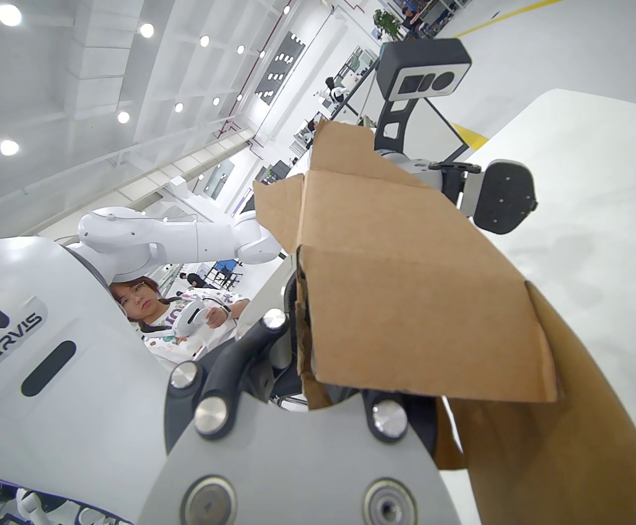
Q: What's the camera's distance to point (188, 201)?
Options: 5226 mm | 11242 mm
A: 5226 mm
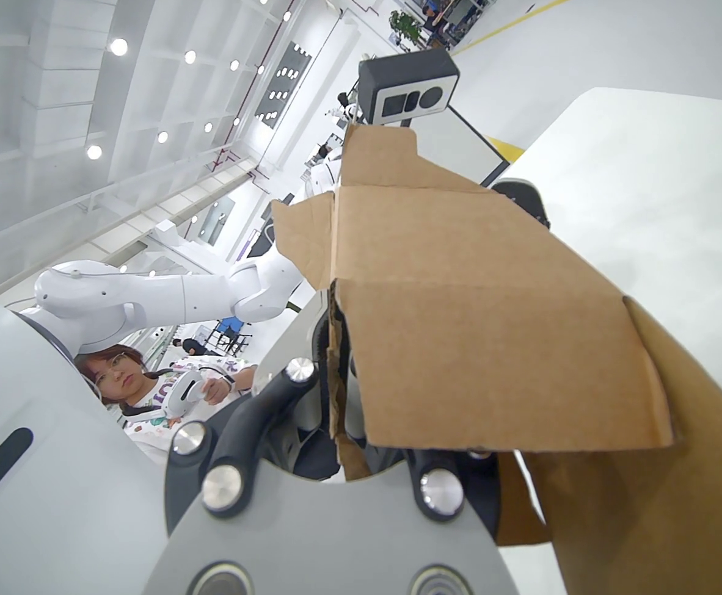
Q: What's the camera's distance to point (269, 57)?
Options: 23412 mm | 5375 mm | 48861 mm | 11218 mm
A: 5375 mm
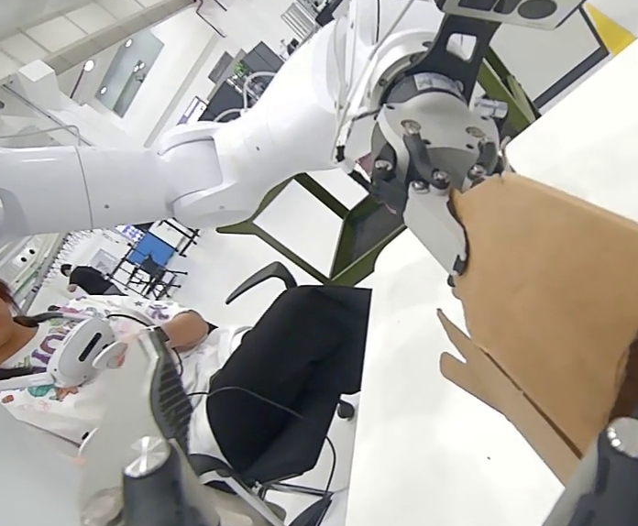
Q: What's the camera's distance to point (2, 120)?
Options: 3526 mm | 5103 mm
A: 5103 mm
